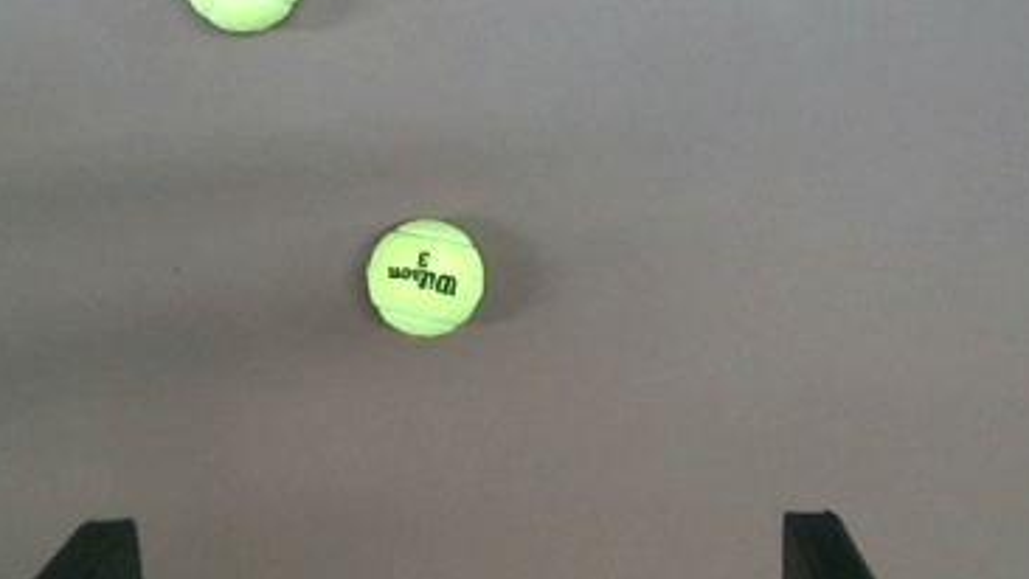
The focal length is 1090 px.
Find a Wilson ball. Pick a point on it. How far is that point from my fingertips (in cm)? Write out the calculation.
Where the fingertips would meet: at (463, 532), depth ~ 16.4 cm
Wilson ball: at (423, 276), depth ~ 61.9 cm
Ahead = object depth - fingertip depth = 61.9 - 16.4 = 45.5 cm
Right of the fingertips ~ -5.3 cm
Down from the fingertips ~ 2.0 cm
Straight-line distance = sqrt(ahead**2 + right**2 + down**2) = sqrt(45.5**2 + (-5.3)**2 + 2.0**2) = 45.9 cm
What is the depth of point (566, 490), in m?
0.702
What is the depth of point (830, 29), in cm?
65.6
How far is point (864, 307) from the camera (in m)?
0.682
